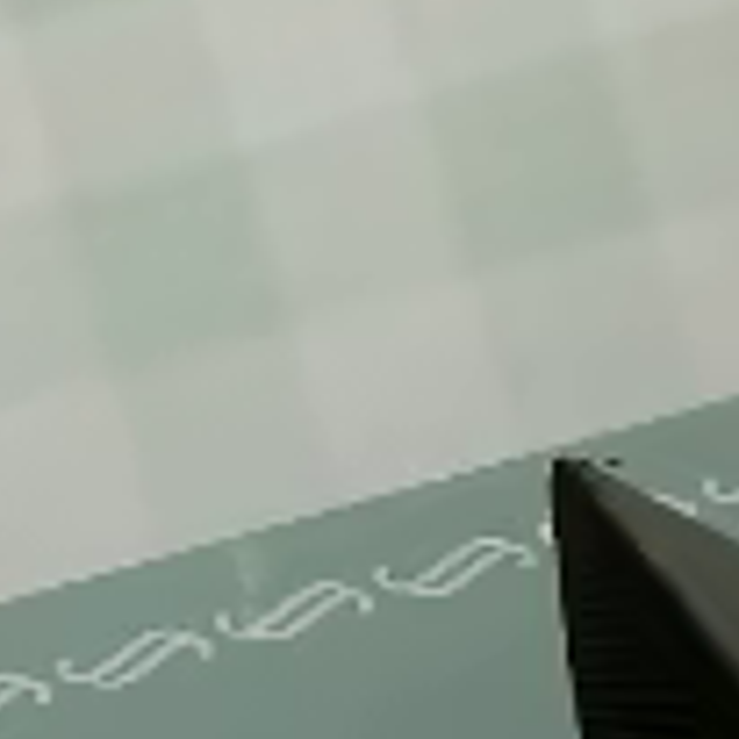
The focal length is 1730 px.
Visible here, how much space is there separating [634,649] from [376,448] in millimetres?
253

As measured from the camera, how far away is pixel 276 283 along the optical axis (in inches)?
14.08

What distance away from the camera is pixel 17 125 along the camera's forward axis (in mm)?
355

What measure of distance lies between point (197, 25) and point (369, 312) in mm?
70

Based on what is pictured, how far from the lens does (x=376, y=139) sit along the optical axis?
0.357 metres

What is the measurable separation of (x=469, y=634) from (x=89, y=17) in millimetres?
150

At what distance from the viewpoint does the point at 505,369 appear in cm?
36.0

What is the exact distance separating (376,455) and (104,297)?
0.215ft

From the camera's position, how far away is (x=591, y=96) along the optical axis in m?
0.357

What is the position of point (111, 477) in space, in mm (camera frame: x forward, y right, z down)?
(359, -54, 22)

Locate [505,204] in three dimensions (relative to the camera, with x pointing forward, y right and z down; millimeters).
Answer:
(358, 28, -34)

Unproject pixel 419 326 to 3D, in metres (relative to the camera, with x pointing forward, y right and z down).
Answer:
(0.359, 0.010, -0.009)

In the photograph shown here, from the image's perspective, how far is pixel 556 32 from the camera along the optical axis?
35.6 centimetres

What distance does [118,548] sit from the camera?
360 millimetres

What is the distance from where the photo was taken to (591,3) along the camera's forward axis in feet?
1.168

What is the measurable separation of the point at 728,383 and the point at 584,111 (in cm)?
6.3

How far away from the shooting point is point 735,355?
0.361m

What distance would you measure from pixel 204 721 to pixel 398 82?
0.138 meters
